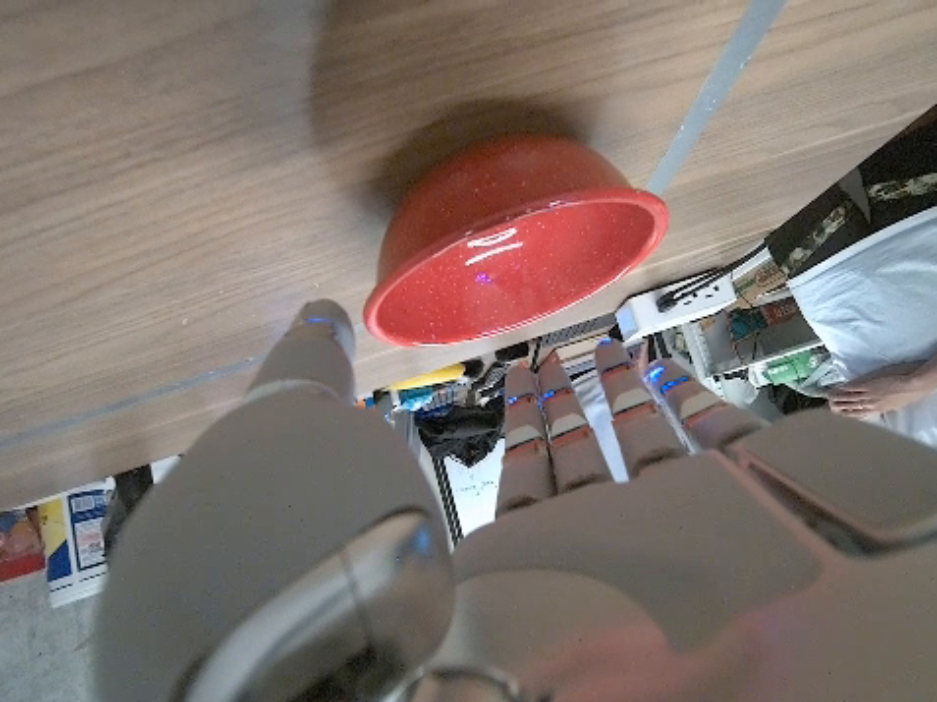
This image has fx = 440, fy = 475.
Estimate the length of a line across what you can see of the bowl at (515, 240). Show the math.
Real size ≈ 10.7 cm
Edge pixels: (374, 289), (624, 184)
Size in the image = √((624 - 374)² + (289 - 184)²) = 271 px
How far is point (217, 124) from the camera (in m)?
0.150
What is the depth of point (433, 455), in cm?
195.5
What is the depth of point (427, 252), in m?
0.164
